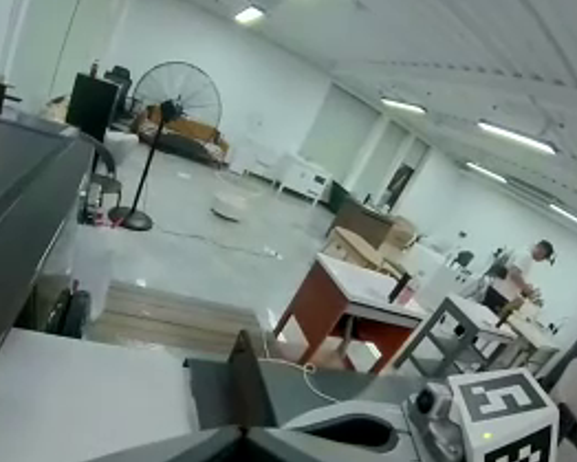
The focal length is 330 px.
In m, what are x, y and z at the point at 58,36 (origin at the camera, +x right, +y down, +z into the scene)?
(-2.075, -1.923, 2.510)

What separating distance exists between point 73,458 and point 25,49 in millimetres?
3025

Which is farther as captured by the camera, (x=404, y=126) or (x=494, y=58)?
(x=404, y=126)

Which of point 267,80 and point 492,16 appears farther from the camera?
point 267,80

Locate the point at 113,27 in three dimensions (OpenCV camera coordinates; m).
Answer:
(-2.390, -3.016, 4.073)

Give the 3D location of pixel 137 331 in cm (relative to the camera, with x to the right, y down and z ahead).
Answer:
(-71.3, 47.2, 142.7)

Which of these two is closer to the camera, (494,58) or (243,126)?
(494,58)

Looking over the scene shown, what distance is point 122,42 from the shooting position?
439.0cm

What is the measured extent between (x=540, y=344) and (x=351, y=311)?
8.775 feet

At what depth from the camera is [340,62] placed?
196.53 inches

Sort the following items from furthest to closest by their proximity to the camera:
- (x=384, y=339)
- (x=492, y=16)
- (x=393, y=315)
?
(x=492, y=16) → (x=384, y=339) → (x=393, y=315)

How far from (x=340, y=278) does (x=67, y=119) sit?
2624mm

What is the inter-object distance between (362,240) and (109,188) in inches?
116.27

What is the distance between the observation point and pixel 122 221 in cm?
256.6

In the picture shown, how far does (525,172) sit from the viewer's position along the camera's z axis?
16.855 ft

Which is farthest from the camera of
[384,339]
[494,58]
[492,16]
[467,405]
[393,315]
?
[494,58]

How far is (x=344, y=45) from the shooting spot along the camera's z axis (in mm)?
4767

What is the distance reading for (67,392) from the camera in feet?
0.520

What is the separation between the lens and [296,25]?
4685 mm

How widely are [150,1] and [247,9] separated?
1596 mm

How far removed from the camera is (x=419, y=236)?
19.555 feet

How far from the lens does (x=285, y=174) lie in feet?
17.478

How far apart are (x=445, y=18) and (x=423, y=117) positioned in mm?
2665
